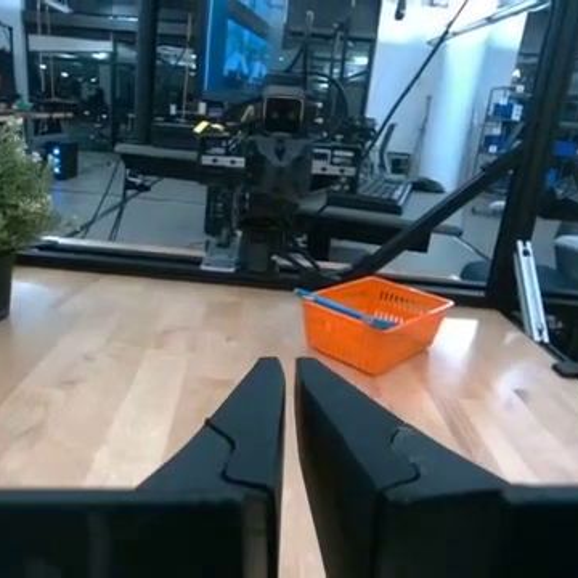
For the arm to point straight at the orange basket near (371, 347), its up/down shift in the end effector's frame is 17 centimeters down.
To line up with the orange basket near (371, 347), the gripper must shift right.
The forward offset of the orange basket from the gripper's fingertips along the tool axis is 37 centimeters.
